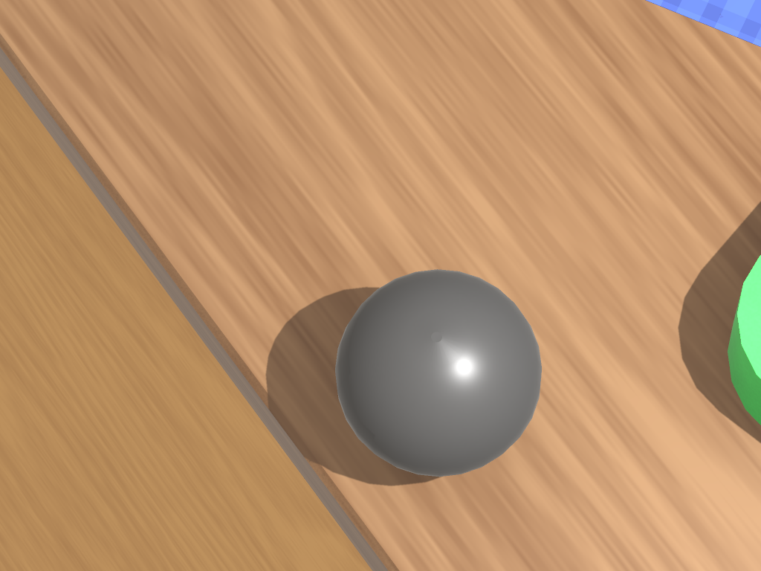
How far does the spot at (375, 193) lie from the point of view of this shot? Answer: approx. 26.2 in
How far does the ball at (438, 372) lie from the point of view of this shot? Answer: approx. 23.4 in
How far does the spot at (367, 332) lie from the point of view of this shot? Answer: approx. 23.8 in
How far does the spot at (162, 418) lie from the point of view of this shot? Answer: approx. 53.0 in
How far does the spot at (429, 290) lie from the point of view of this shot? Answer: approx. 23.8 in
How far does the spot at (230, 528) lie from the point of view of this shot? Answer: approx. 52.1 in
